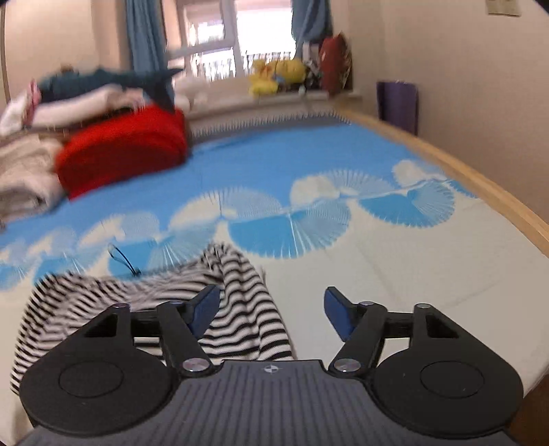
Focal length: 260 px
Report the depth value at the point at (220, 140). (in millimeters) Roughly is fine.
1166
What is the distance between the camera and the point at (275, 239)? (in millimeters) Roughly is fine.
502
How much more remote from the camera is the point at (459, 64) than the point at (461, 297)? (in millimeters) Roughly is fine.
414
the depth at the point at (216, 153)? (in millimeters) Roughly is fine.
1001
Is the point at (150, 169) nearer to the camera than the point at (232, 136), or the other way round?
point at (150, 169)
